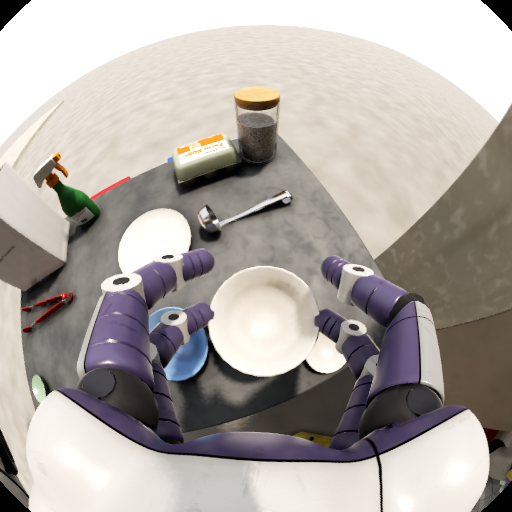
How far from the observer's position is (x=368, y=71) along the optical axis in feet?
10.653

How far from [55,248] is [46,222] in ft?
0.246

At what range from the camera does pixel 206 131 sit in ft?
5.647

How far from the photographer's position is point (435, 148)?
5.847ft

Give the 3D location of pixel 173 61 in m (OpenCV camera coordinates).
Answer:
(-2.389, -5.632, 3.684)

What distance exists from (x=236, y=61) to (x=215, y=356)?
521.1cm

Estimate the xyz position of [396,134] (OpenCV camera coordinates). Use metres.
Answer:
(1.732, -1.498, 1.801)

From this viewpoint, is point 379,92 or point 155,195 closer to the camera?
point 155,195

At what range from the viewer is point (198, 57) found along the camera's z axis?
358.3cm

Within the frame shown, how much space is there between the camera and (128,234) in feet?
1.312

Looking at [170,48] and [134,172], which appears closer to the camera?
[134,172]

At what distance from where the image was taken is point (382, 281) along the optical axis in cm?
12.1

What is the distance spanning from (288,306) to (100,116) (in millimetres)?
4372

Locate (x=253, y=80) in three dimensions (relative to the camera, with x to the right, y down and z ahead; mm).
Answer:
(-39, -2721, 2368)

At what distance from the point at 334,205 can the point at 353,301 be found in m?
0.349

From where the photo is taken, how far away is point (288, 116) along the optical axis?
1.822m

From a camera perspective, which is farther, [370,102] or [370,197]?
[370,102]

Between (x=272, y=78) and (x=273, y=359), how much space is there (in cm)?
369.2

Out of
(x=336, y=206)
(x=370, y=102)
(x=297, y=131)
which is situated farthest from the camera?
(x=370, y=102)

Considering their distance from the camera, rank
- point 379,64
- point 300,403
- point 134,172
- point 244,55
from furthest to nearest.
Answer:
1. point 379,64
2. point 244,55
3. point 134,172
4. point 300,403

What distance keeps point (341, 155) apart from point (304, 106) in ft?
3.251

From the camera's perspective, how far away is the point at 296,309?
0.778ft

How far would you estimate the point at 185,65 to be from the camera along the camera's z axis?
321.2cm
